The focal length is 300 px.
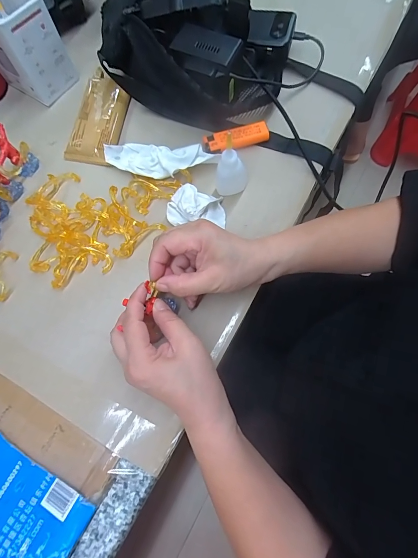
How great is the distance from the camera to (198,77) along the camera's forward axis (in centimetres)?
32.8

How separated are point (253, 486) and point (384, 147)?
132.6 centimetres

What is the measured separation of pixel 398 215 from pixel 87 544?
42.4cm

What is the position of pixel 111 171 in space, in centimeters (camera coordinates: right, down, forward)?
(-12.4, -13.6, 37.5)

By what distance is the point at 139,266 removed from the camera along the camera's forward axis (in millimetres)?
324

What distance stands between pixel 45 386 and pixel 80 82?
0.41 m

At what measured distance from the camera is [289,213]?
354mm

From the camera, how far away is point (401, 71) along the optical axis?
1145 millimetres

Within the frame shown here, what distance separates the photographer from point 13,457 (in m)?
0.28

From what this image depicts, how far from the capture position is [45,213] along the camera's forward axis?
34.7 centimetres

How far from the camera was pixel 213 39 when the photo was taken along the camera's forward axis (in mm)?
327

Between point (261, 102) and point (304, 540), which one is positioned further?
point (261, 102)

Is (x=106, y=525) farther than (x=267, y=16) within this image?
No

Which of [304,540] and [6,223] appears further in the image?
[6,223]

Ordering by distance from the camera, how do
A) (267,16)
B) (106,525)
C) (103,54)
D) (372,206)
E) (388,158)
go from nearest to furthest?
1. (106,525)
2. (372,206)
3. (103,54)
4. (267,16)
5. (388,158)

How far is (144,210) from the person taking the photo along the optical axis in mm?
348

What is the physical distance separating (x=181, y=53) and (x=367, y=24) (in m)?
0.37

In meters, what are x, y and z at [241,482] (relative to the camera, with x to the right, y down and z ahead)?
(0.026, 0.162, 0.236)

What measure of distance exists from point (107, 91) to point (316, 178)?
291mm

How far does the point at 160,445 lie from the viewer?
28.1cm

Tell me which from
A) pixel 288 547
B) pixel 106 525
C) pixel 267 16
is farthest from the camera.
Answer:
pixel 267 16

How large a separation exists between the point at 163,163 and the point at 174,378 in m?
0.24

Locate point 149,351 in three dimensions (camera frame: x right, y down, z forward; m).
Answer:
(-0.048, 0.058, 0.239)
